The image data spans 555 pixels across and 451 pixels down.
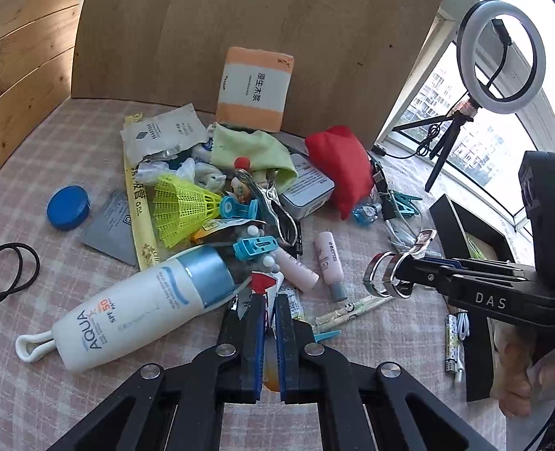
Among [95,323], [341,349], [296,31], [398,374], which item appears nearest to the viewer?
[398,374]

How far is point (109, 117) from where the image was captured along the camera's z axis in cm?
27.5

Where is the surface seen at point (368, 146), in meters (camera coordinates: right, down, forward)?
(0.157, -0.137, 0.388)

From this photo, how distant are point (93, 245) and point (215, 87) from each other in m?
0.27

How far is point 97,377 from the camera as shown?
119 millimetres

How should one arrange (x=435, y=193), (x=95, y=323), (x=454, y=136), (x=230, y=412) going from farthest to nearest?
(x=435, y=193) > (x=454, y=136) > (x=230, y=412) > (x=95, y=323)

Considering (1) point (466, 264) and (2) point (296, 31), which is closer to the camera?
(1) point (466, 264)

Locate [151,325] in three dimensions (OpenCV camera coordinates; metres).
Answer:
(-0.082, 0.064, 0.134)

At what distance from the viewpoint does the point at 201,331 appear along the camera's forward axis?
0.17m

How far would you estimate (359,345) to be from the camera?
0.680ft

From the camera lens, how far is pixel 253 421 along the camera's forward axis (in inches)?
5.58

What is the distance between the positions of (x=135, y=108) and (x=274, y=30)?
0.772 ft

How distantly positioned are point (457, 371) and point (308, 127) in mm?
416

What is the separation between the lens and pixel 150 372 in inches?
2.32

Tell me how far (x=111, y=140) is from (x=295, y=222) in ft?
0.84

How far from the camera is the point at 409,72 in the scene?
0.30 m

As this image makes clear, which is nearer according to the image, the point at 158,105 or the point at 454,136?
the point at 158,105

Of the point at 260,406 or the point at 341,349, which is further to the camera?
the point at 341,349

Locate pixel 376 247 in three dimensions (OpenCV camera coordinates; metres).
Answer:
(0.124, 0.026, 0.291)

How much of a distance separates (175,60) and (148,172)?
0.22m

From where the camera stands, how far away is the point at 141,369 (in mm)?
59

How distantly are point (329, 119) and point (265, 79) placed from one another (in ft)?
0.44

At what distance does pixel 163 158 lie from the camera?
0.22 metres
